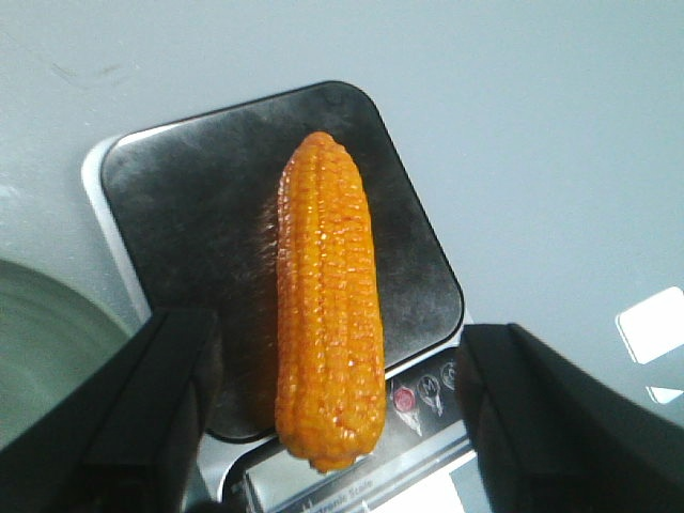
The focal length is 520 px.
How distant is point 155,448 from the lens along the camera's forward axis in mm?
73

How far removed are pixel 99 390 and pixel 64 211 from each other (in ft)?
0.621

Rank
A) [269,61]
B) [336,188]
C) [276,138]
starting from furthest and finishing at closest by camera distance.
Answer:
[269,61], [276,138], [336,188]

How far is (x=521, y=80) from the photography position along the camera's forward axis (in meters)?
0.350

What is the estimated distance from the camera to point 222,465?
21.9cm

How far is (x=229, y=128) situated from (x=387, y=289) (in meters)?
0.104

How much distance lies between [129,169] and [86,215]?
0.142 ft

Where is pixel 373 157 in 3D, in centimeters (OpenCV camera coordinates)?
(1.5, -3.7, 26.0)

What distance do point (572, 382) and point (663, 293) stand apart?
1.009ft

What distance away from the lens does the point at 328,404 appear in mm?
185

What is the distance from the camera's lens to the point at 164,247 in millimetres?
219

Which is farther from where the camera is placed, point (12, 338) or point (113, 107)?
point (113, 107)

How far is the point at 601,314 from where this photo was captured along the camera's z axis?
1.056ft

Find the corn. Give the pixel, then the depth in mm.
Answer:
[328, 294], 196 mm

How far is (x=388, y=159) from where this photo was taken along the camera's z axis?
0.262 metres

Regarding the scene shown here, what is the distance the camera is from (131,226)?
8.54 inches

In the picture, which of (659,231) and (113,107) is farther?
(659,231)

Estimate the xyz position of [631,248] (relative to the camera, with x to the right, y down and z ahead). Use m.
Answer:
(0.186, 0.010, 0.342)
